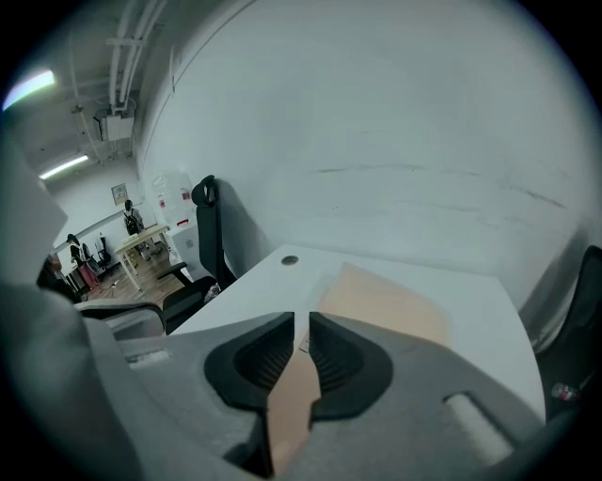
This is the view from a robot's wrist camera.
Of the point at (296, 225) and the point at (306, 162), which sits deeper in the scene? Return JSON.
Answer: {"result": "point at (296, 225)"}
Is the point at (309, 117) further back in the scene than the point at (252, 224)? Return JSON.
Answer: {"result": false}
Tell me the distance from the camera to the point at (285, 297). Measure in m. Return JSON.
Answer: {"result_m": 0.385}
